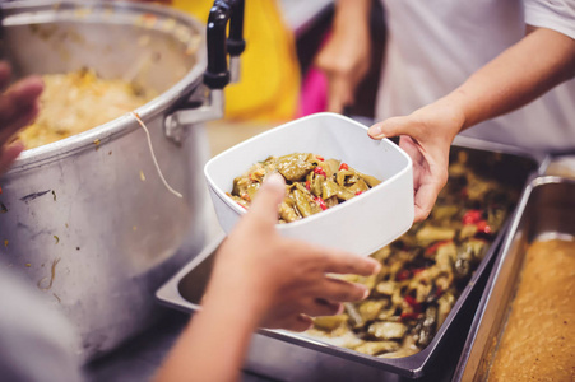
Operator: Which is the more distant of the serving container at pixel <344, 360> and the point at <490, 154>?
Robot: The point at <490, 154>
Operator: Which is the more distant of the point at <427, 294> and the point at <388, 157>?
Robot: The point at <427, 294>
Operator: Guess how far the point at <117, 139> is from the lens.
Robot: Approximately 686 millimeters
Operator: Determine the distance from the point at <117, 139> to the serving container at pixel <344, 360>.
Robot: Approximately 316 millimeters
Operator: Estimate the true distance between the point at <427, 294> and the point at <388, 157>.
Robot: Approximately 212 millimeters
